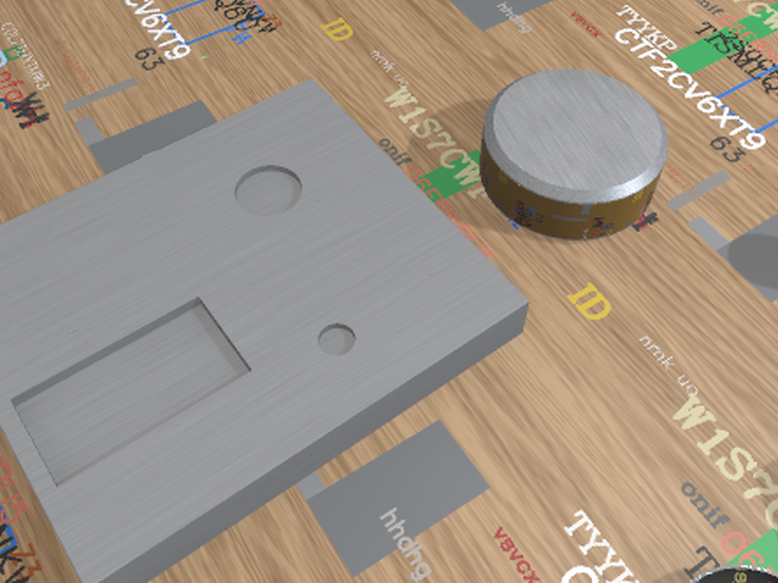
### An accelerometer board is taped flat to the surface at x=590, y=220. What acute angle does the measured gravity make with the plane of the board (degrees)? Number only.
0

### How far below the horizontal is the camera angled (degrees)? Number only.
56

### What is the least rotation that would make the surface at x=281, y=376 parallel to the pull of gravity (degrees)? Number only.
90

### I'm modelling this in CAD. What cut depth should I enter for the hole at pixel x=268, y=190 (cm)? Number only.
0.4

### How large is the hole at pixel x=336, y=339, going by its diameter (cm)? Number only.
1.5

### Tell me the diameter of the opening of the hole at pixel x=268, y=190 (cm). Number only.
3.0

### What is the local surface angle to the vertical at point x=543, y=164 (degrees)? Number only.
90

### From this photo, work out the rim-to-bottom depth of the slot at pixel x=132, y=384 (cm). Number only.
0.6

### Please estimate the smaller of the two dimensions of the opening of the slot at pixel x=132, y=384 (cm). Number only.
4.2

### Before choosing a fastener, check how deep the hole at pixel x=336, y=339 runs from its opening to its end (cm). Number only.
0.4

